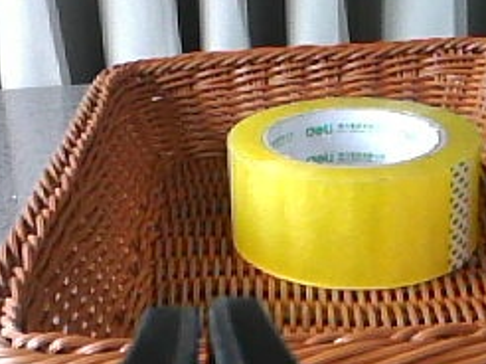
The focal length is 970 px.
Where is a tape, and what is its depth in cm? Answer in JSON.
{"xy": [354, 192], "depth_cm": 38.5}
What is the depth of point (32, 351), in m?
0.260
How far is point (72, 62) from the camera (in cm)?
79.9
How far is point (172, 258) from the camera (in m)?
0.441
